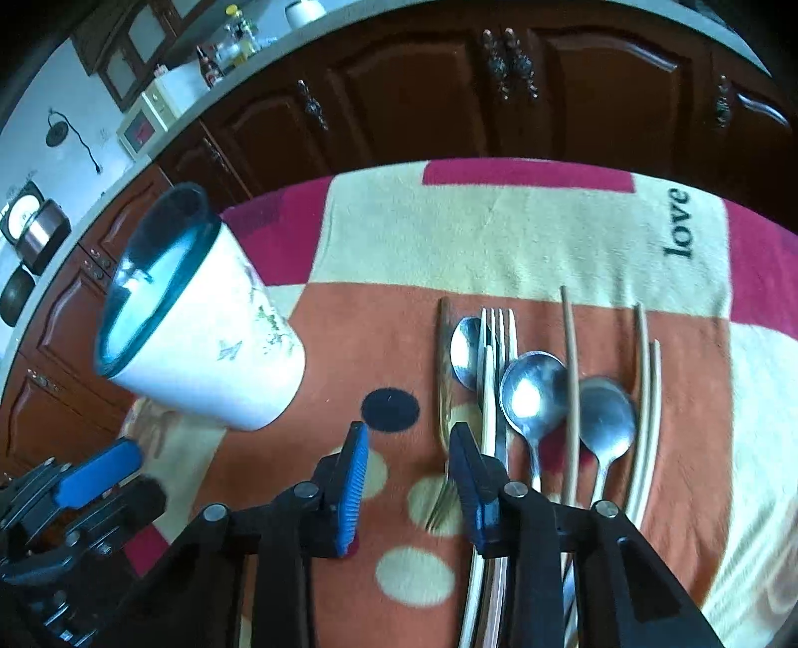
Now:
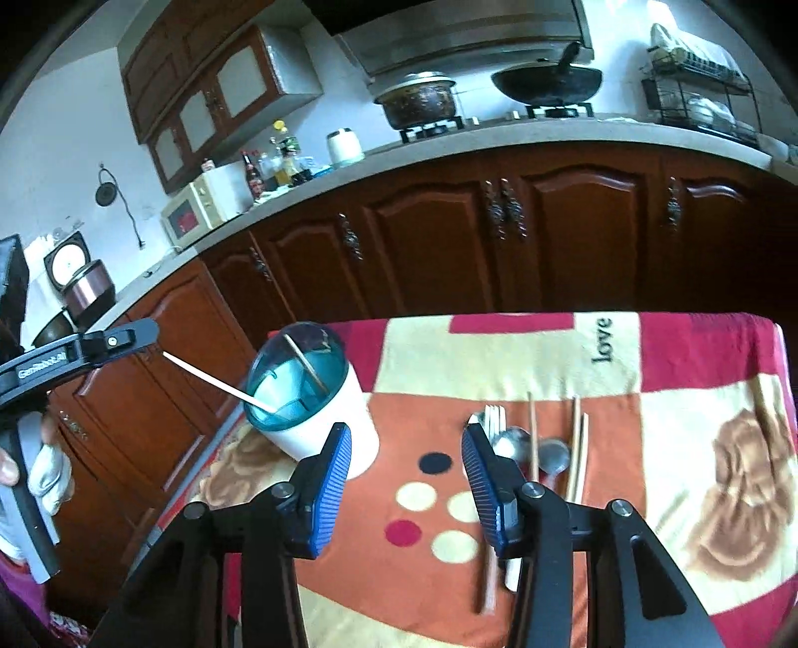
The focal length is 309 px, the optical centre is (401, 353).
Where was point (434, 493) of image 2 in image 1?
[385, 470]
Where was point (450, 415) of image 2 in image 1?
[421, 319]
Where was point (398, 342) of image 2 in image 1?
[345, 205]
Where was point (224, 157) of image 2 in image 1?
[180, 60]
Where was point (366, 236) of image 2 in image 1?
[331, 101]
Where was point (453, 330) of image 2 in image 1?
[430, 180]
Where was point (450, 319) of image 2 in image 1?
[425, 166]
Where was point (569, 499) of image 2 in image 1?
[628, 509]
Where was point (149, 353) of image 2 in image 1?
[107, 278]
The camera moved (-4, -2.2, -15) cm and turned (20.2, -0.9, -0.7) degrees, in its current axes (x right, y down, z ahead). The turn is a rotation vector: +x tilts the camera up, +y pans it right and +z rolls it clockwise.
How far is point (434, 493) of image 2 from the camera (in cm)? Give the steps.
Match in image 1: (385, 470)
Lens distortion: too large to triangulate
Depth ≈ 27.8 cm
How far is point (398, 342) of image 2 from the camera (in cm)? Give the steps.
Match in image 1: (345, 205)
Lens distortion: too large to triangulate
Depth ≈ 42.5 cm
